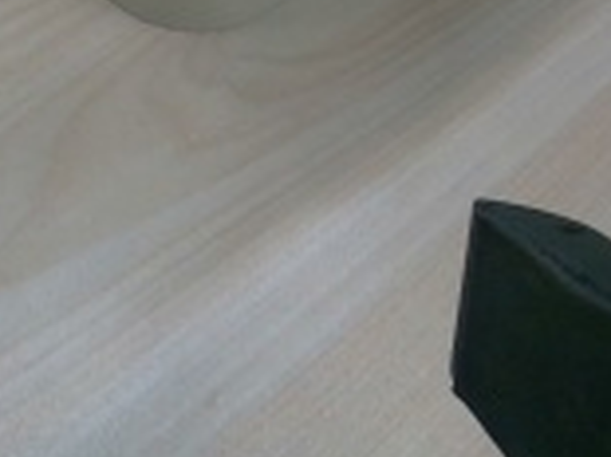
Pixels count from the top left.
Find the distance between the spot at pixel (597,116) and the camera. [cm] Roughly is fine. 24 cm
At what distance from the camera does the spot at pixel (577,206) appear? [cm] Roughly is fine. 22 cm
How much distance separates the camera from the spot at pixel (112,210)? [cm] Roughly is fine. 18 cm
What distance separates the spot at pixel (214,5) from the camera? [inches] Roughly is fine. 8 in
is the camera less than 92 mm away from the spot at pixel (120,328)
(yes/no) no
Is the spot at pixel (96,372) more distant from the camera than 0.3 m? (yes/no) no
